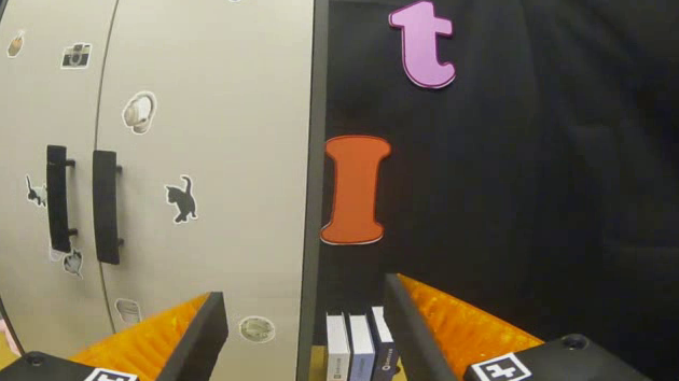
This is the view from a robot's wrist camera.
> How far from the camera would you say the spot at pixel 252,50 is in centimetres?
34
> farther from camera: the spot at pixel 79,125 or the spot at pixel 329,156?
spot at pixel 329,156
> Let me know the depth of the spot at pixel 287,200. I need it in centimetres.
36
